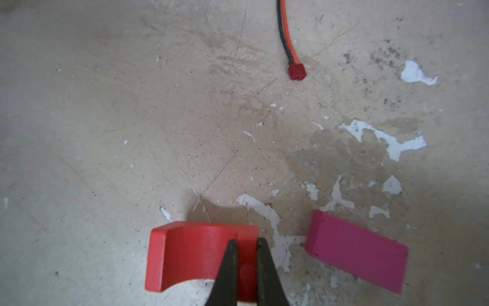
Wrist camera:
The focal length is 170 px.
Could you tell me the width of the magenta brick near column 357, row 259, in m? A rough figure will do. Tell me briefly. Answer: Around 0.03m, I'd say.
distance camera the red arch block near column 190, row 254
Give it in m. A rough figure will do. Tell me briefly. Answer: Estimated at 0.10m.
